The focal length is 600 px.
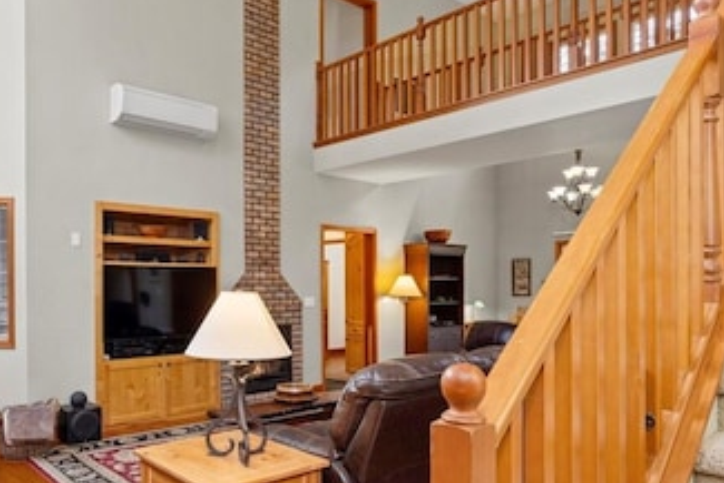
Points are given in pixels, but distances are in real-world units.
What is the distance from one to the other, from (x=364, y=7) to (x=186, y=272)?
4.42 m

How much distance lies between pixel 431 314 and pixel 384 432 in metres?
5.65

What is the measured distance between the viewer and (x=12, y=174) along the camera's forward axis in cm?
455

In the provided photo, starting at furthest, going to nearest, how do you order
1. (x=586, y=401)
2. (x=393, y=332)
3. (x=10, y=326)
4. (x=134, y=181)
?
1. (x=393, y=332)
2. (x=134, y=181)
3. (x=10, y=326)
4. (x=586, y=401)

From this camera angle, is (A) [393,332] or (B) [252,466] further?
(A) [393,332]

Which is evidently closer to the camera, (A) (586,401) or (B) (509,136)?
(A) (586,401)

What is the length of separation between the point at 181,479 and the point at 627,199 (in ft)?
5.97

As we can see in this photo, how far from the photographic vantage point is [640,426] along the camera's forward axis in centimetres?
141

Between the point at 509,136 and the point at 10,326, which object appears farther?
the point at 509,136

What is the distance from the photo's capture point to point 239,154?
627 centimetres

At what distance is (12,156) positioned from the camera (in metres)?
4.56

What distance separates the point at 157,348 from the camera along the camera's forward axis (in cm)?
537

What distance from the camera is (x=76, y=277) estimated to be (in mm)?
4827

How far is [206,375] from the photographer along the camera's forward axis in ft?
18.6

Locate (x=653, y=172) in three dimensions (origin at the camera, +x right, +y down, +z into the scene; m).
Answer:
(0.66, -0.15, 1.51)

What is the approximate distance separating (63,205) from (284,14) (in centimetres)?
348

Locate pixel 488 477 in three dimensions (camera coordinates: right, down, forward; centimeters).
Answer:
(19, 36, 92)

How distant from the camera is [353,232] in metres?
7.61

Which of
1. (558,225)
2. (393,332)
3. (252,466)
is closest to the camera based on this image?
(252,466)

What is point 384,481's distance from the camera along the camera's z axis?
282 cm

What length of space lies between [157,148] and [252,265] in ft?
5.21

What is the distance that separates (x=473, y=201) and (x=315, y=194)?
3.49 metres

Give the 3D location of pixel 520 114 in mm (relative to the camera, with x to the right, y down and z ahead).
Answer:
(1220, -1001, 5137)
